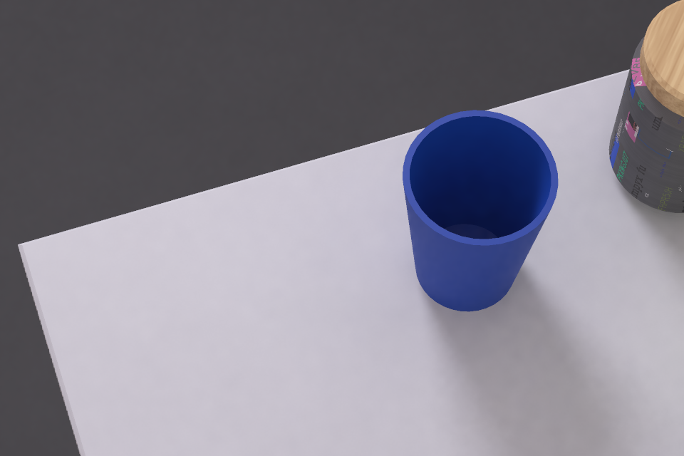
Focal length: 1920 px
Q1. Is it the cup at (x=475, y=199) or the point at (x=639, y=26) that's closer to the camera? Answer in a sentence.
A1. The closer one is the cup at (x=475, y=199).

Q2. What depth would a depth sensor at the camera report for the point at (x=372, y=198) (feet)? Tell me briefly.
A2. Maybe 3.0 feet.

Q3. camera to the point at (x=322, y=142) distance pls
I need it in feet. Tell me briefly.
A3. 5.7 feet or so.

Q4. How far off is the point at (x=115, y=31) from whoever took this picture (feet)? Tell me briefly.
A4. Looks like 5.9 feet.

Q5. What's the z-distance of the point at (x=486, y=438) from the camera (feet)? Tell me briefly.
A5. Somewhere near 2.8 feet.

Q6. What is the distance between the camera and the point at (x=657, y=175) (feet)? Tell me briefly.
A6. Roughly 2.9 feet.

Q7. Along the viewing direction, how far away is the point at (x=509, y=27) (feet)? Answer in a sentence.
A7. It's roughly 5.9 feet from the lens.

